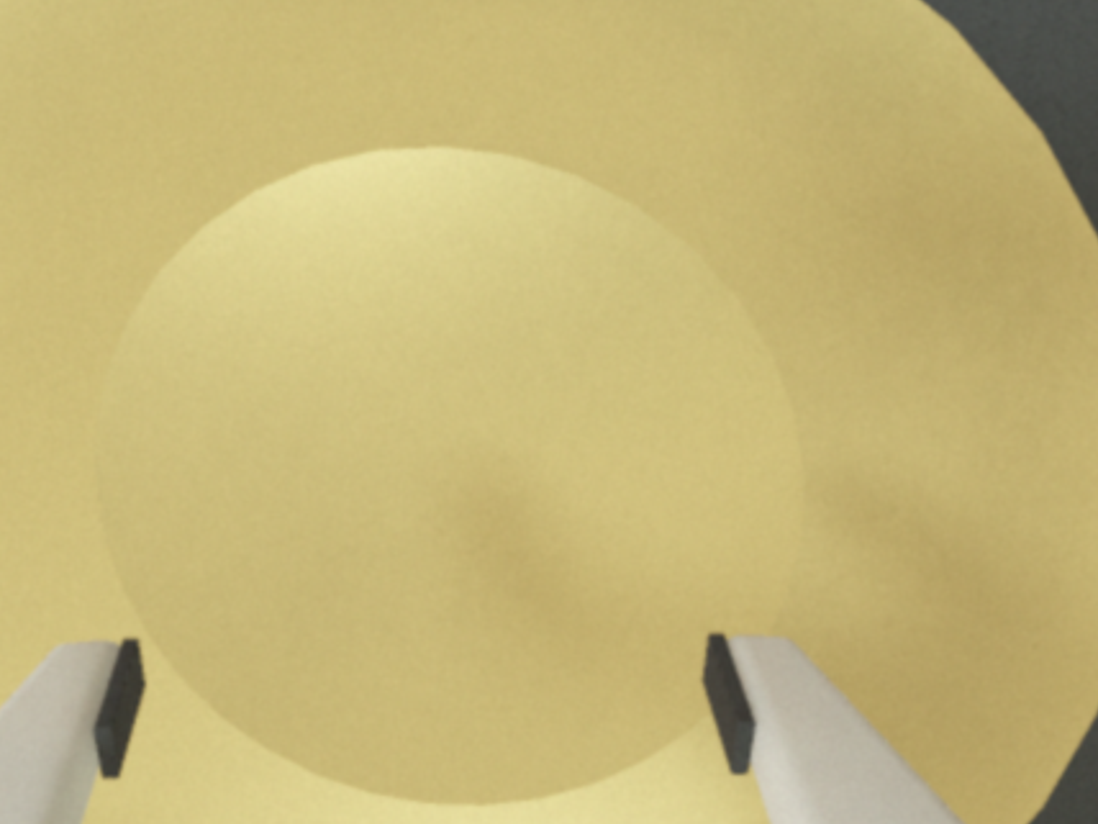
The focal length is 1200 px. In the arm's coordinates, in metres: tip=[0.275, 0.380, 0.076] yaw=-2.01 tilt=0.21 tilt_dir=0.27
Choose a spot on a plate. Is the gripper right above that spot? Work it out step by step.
Plate: pixel (468, 419)
Going straight down, the gripper lands at: (499, 355)
Offset right in the picture ~ -0.007 m
Offset up in the picture ~ -0.014 m
Picture right, in the arm's axes = (cos(yaw), sin(yaw)) = (cos(-2.01), sin(-2.01)) = (-0.425, -0.905)
Picture up, in the arm's axes = (-sin(yaw), cos(yaw)) = (0.905, -0.425)
Move = offset right * picture right + offset up * picture up = -0.007 * (-0.425, -0.905) + (-0.014) * (0.905, -0.425) = (-0.010, 0.012) m
Target = tip + move = (0.275, 0.380) + (-0.010, 0.012) = (0.265, 0.392) m
Distance to move = sqrt((-0.010)**2 + 0.012**2) = 0.016 m
Lined up (within 0.02 m)? 0.016 < 0.02, so yes
